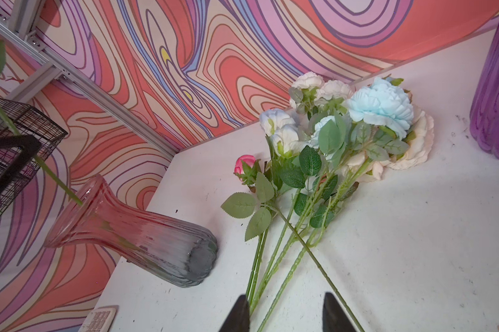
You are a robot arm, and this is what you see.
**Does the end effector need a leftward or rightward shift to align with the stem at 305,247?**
For alignment with the stem at 305,247, the direction of travel is right.

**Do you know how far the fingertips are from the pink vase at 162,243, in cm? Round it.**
The gap between the jaw tips and the pink vase at 162,243 is about 30 cm.

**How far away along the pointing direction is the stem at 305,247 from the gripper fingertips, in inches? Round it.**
The gripper's remaining advance to be level with the stem at 305,247 is 6 in.

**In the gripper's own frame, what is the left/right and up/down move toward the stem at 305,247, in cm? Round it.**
The alignment correction needed for the stem at 305,247 in the gripper's own frame is 3 cm right and 11 cm down.

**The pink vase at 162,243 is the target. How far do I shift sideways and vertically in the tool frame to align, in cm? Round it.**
In gripper coordinates, pointing the fingers straight at the pink vase at 162,243 calls for a shift of 18 cm left and 14 cm down.

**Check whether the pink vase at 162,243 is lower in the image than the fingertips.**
No.

